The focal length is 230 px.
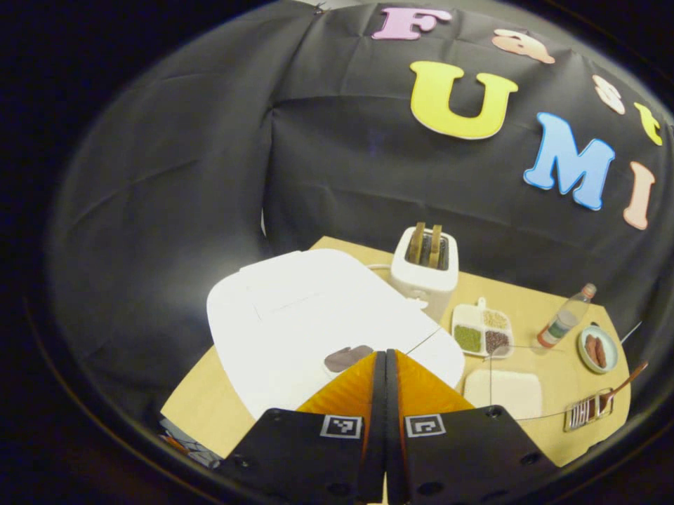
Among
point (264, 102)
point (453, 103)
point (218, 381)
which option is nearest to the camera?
point (218, 381)

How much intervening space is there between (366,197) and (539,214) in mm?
599

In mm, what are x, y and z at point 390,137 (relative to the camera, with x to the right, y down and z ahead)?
(147, -402, 589)

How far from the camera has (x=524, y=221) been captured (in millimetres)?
530

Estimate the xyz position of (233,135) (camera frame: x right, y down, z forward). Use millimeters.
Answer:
(-383, -451, 617)

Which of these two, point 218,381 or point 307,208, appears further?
point 307,208

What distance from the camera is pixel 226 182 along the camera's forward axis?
69.0cm

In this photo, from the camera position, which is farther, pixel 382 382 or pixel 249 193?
pixel 249 193

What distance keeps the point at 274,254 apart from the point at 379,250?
1.672ft

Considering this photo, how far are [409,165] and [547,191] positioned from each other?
46.7 centimetres

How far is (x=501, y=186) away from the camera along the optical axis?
1.700ft

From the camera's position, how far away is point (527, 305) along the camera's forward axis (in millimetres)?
487

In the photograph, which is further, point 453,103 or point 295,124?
point 295,124

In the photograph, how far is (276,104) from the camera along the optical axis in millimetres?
653

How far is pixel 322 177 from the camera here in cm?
75.0

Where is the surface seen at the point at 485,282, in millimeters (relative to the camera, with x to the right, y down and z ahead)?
(477, 112, 604)

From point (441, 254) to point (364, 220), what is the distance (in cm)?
37.1

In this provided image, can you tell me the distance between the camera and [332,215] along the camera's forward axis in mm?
819

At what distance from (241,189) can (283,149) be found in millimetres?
225

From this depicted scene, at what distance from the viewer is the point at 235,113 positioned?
57.0 cm

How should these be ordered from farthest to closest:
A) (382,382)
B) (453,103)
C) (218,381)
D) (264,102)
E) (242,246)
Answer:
1. (242,246)
2. (264,102)
3. (453,103)
4. (218,381)
5. (382,382)

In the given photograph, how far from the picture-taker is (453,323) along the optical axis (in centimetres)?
46.6

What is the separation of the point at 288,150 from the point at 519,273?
3.331ft
